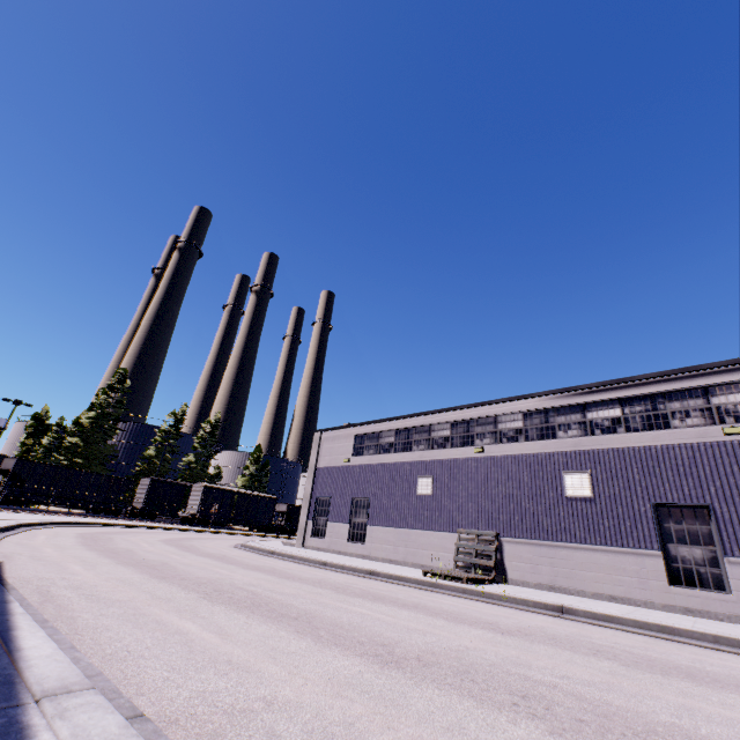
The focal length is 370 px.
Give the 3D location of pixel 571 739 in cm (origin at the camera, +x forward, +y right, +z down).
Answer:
(323, 176, 322)

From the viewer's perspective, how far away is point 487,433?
59.7 feet

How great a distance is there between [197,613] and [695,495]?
14759mm

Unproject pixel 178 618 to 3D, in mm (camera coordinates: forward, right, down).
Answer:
(5594, -2893, 3750)

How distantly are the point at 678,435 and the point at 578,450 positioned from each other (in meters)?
3.24

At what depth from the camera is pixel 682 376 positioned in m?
13.5

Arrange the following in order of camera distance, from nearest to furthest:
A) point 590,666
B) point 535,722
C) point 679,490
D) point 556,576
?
point 535,722 < point 590,666 < point 679,490 < point 556,576

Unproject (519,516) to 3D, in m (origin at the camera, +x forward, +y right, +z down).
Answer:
(15.59, 6.31, 6.16)

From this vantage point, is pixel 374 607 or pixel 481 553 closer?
pixel 374 607

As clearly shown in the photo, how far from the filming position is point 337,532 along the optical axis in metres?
22.5

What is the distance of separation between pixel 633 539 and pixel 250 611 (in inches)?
508

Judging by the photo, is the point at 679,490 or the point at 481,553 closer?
the point at 679,490

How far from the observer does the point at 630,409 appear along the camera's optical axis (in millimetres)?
14359

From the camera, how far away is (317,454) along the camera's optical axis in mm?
26391

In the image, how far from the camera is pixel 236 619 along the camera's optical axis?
591cm

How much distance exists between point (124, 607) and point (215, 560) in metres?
9.15

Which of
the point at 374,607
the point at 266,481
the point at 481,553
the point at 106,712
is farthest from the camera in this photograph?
the point at 266,481

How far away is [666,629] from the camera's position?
8.76m

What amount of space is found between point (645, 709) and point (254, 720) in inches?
168

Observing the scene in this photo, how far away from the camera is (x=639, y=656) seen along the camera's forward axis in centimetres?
659

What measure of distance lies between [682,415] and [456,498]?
9597 millimetres

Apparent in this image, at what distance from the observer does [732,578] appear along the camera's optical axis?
10.9 m

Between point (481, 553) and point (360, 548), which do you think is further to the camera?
point (360, 548)
